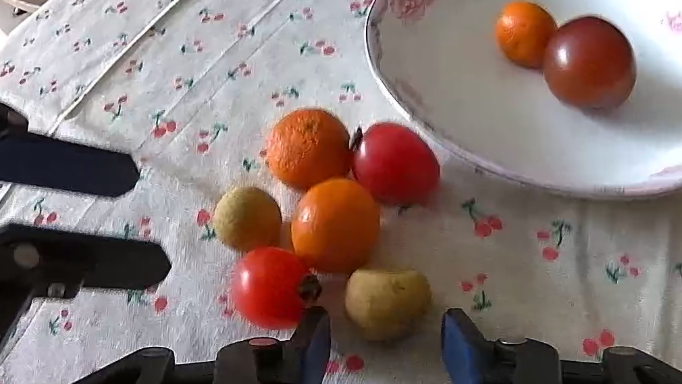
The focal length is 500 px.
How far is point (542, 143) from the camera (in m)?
0.201
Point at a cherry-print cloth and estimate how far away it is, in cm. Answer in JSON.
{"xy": [223, 19], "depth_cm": 27.1}
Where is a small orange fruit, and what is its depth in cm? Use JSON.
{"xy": [336, 220], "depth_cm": 16.6}
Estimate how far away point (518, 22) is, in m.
0.213
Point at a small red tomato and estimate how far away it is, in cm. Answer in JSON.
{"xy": [396, 165], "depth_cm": 18.1}
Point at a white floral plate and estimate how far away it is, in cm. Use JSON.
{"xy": [437, 61], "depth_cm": 22.9}
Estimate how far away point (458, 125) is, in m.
0.203
